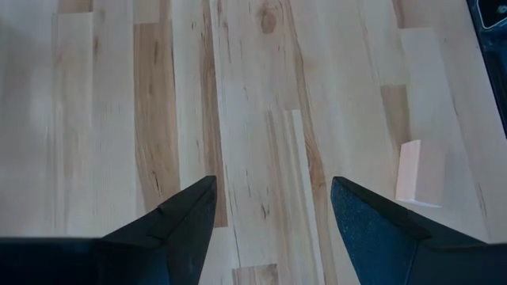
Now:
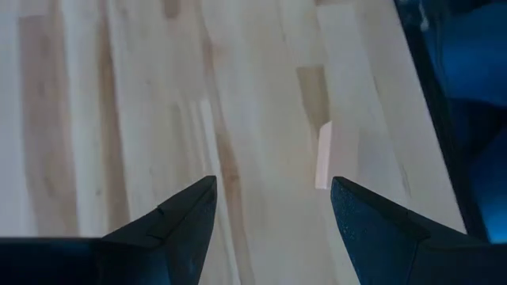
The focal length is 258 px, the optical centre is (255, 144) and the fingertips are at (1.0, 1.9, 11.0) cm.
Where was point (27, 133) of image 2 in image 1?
[138, 129]
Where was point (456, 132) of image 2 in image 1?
out of view
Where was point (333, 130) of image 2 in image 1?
[420, 148]
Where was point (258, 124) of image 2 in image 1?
[344, 136]
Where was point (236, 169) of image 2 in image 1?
[323, 176]
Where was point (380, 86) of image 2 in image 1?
[460, 110]
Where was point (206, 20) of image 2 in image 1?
[298, 38]
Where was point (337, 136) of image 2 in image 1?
[424, 155]
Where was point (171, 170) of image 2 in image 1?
[265, 173]
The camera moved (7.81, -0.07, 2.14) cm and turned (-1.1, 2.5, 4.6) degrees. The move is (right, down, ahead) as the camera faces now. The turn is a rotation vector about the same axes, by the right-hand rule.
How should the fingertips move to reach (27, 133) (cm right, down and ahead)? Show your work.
In image 1: (138, 129)
Lens distortion: small
Without the rotation = (138, 129) rotated by (1.1, -2.5, -4.6) degrees = (123, 134)
Shift in x = 123 - 27 = 96 px
Pixels from centre = 123 - 255 = -132 px
Depth = (focal length * move right - pixels from centre * move ahead) / shift = (258 * 7.81 - (-132) * 2.14) / 96 = (2014.98 - (-282.48)) / 96 = 2297.46 / 96 = 23.9 cm
Right of the camera ~ -21.5 cm
Down from the camera ~ -1.1 cm
From the fingertips = (right, down, depth) - fingertips = (-21.5, -1.1, 23.9) - (1.0, 1.9, 11.0) = (-22.5, -3.0, 12.9) cm
If I closed now, would that point be between the fingertips? no
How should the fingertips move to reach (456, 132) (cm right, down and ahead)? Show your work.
In image 1: out of view, so can't triangulate
Depth ~ 26.5 cm
Right of the camera ~ 21.0 cm
Down from the camera ~ -1.3 cm
From the fingertips = (right, down, depth) - fingertips = (21.0, -1.3, 26.5) - (1.0, 1.9, 11.0) = (20.0, -3.2, 15.5) cm
If I closed now, would that point be between the fingertips? no
